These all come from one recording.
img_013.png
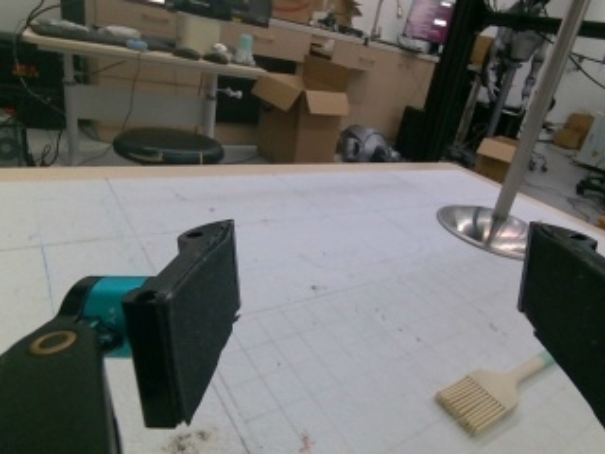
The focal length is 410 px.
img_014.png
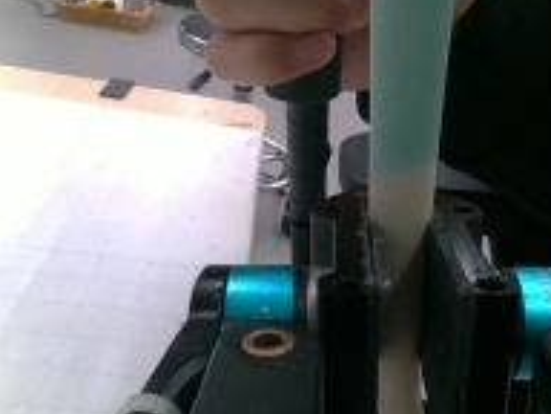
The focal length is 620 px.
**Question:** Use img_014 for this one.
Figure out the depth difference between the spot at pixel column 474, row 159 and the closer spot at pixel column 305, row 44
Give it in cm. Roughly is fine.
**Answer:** 8

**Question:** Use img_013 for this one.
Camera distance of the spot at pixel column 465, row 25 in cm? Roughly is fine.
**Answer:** 139

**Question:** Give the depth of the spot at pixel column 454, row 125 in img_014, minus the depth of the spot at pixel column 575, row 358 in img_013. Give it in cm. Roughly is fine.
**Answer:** 16

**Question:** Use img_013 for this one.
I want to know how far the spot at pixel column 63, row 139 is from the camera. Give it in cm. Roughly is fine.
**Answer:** 229

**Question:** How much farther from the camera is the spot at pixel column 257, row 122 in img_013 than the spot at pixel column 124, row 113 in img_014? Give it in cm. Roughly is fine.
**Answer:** 228

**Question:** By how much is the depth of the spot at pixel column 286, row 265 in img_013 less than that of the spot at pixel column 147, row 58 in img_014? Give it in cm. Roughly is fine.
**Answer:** 210

